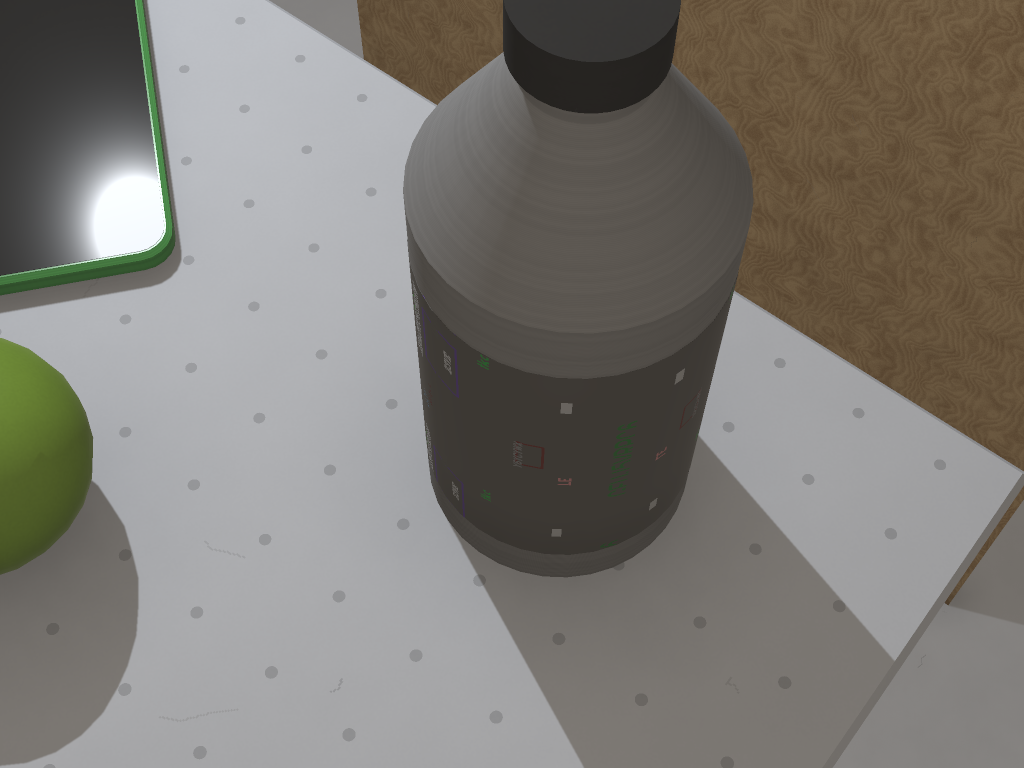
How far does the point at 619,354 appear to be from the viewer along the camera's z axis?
11.46 inches

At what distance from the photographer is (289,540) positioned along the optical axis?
0.39 m

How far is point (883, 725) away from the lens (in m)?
1.19

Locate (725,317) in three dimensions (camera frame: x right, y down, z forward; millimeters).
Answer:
(45, -14, 318)

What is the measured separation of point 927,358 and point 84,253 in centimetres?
71.1

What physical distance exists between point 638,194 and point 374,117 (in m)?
0.21

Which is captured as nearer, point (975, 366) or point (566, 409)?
point (566, 409)

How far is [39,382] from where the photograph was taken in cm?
36.2

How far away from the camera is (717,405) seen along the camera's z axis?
41.3 centimetres

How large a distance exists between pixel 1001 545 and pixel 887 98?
54.1 cm

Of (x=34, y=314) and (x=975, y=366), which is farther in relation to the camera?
(x=975, y=366)

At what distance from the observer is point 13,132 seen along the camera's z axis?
447 millimetres

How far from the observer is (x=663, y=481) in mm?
359

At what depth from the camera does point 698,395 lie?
33.4cm

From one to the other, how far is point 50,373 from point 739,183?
179mm

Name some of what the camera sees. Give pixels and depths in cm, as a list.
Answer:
- bottle [571, 282]: 27.8 cm

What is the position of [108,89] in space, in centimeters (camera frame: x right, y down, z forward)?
(-12.2, -8.9, 45.6)

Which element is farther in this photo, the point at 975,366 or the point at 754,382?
the point at 975,366
